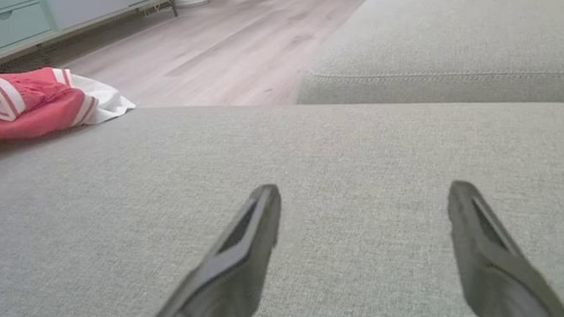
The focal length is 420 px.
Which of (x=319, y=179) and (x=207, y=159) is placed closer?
(x=319, y=179)

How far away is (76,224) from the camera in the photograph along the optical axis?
0.292 meters

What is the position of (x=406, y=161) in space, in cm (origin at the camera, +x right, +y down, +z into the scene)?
(8.3, 0.2, 27.0)

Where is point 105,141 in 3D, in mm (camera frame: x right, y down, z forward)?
(-158, -15, 414)

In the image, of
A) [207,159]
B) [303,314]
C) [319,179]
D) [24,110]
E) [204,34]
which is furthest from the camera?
[204,34]

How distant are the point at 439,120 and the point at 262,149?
0.476 ft

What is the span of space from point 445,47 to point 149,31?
2.599m

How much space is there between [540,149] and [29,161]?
420 mm

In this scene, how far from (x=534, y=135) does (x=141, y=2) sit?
3005 mm

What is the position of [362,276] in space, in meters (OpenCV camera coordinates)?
(0.038, 0.056, 0.195)

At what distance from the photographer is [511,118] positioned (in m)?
0.312

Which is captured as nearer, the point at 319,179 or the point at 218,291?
the point at 218,291

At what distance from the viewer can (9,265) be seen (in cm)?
27.1

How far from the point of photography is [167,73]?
6.422 feet

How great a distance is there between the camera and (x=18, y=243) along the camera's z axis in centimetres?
28.8

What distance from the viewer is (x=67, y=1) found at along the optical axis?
2403mm

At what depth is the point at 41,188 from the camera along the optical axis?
1.146 feet

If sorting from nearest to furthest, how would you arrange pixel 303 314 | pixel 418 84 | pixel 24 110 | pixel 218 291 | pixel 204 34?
pixel 218 291 < pixel 303 314 < pixel 24 110 < pixel 418 84 < pixel 204 34

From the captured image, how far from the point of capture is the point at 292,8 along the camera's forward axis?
2.840m

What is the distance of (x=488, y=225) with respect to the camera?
84 mm

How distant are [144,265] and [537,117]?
0.984 ft

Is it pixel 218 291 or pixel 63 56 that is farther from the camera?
pixel 63 56

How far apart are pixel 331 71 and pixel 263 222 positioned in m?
0.541
